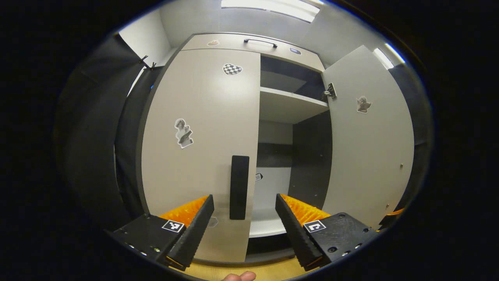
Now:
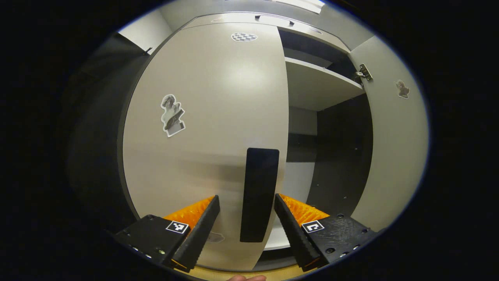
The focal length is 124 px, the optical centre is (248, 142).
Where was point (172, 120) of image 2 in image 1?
[183, 137]
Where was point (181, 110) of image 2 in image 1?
[190, 130]
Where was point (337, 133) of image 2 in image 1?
[308, 142]
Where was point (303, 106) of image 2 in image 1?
[280, 120]
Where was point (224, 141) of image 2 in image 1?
[219, 151]
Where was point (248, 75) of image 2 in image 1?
[233, 106]
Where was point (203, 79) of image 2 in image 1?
[203, 108]
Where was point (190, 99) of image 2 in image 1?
[196, 123]
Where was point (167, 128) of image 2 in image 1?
[180, 142]
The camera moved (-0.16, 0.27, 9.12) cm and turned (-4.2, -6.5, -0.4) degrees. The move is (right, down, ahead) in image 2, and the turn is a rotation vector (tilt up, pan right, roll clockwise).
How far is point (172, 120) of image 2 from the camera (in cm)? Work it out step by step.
In image 1: (183, 137)
Lens distortion: too large to triangulate
Depth by eye ≈ 13.4 cm
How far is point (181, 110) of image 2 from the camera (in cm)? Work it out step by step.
In image 1: (190, 130)
Lens distortion: too large to triangulate
Depth by eye ≈ 13.5 cm
